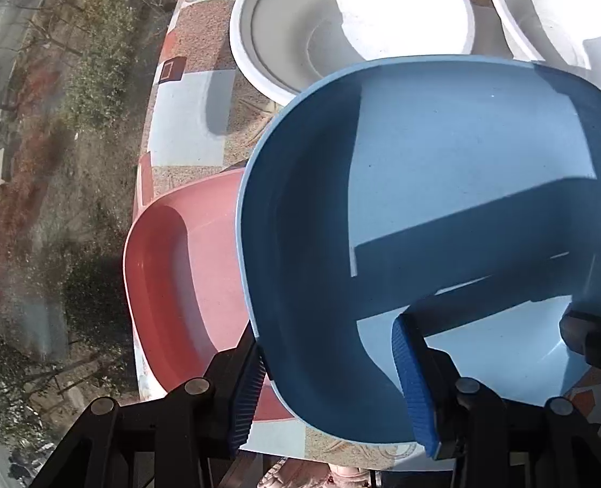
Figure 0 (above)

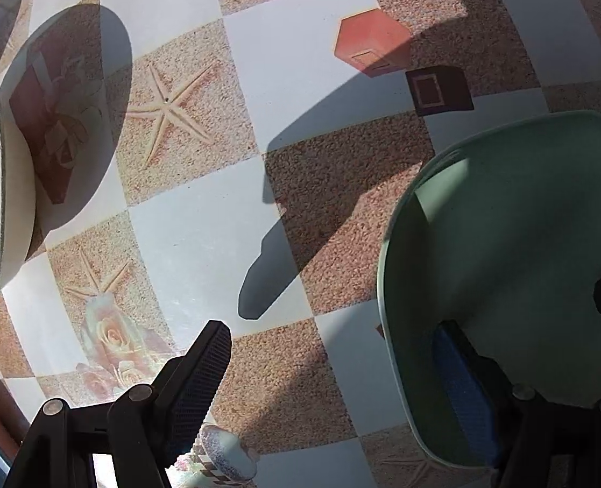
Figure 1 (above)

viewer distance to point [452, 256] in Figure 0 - 0.114 m
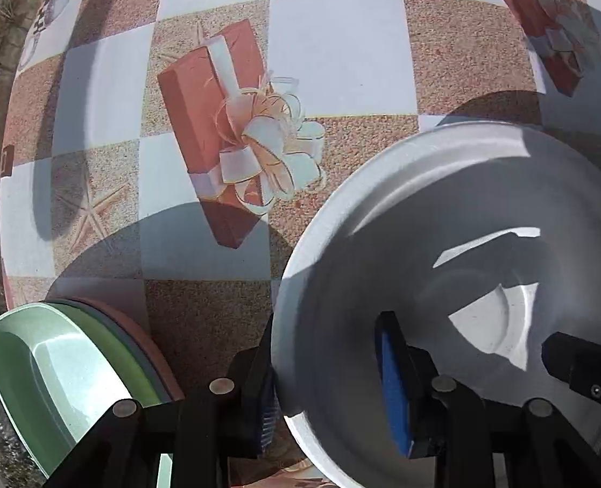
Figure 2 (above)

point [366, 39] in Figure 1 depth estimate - 0.107 m
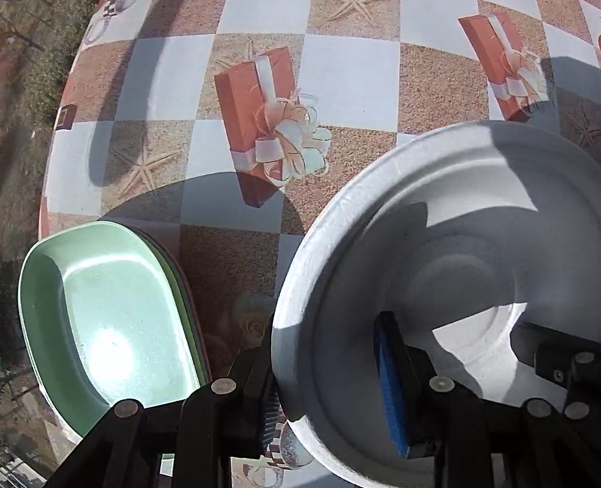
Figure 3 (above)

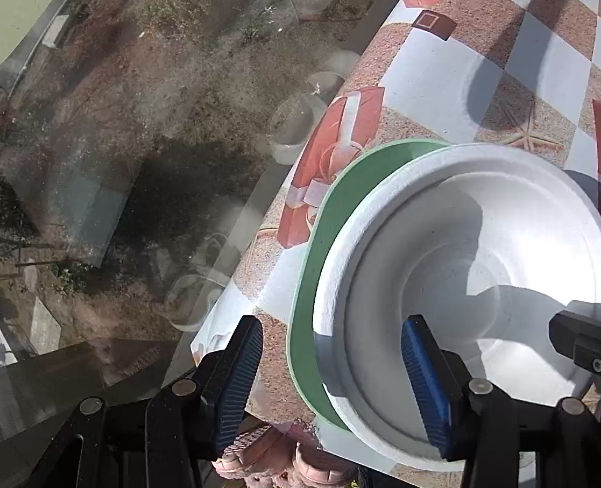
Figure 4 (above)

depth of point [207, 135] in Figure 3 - 0.196 m
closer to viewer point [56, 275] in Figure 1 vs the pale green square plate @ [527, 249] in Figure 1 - the pale green square plate @ [527, 249] in Figure 1
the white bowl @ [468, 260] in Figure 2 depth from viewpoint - 0.117 m
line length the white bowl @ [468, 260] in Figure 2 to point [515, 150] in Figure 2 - 0.049 m
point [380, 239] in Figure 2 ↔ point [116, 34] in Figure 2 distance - 0.164 m
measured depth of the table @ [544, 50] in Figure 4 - 0.154 m
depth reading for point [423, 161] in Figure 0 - 0.104 m
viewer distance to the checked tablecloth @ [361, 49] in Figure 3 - 0.190 m
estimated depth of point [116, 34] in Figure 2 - 0.126 m
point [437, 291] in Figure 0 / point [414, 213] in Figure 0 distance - 0.031 m
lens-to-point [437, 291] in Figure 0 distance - 0.116 m
